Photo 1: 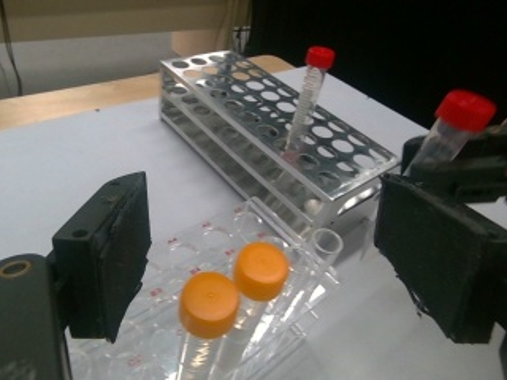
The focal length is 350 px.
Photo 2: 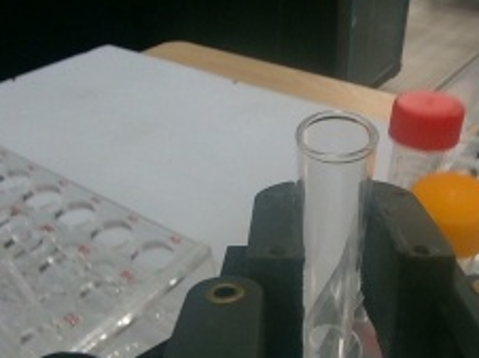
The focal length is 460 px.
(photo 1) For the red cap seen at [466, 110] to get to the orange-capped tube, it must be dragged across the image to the left.
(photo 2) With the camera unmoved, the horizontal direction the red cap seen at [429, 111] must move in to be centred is left.
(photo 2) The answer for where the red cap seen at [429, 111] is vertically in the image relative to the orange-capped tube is up.
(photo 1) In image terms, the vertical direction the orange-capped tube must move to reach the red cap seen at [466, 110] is up.
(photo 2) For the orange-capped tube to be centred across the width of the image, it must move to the left.
